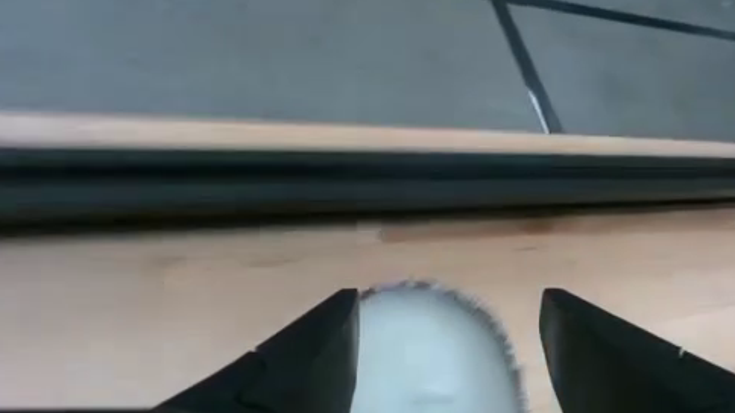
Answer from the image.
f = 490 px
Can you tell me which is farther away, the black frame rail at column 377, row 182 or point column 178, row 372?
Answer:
black frame rail at column 377, row 182
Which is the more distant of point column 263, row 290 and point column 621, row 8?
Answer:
point column 621, row 8
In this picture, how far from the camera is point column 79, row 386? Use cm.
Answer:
13.0
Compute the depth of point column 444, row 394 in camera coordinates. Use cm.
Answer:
12.5
